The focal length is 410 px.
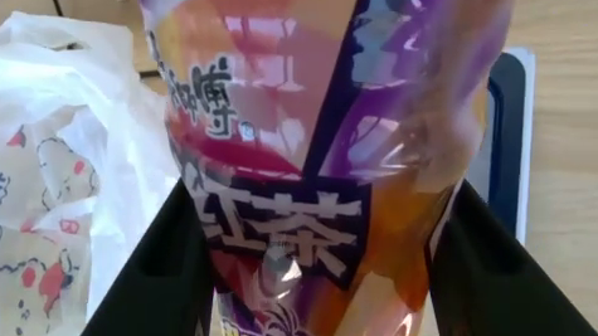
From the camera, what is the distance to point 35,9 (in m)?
0.44

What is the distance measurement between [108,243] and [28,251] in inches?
6.81

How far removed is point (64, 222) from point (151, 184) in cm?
17.4

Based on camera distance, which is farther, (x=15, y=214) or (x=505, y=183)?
(x=15, y=214)

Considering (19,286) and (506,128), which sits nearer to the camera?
(506,128)

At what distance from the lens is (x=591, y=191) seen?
20.9cm

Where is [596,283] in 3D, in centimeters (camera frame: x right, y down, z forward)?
(14.2, 5.6, 20.1)

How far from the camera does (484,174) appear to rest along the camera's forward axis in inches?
6.81

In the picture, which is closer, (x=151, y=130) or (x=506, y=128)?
(x=506, y=128)

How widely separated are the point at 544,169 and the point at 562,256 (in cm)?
4.5

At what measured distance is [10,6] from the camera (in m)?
0.46

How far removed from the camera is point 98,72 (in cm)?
24.2

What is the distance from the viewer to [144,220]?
219 mm

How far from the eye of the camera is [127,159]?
22.4cm

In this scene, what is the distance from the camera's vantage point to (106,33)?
0.26m

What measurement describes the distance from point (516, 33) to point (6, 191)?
1.296 ft

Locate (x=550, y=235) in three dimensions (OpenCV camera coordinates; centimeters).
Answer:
(12.9, 3.5, 21.5)

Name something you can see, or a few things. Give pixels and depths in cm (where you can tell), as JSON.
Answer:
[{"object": "scanner", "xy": [511, 130], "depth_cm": 16.5}, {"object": "bottle", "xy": [307, 141]}]
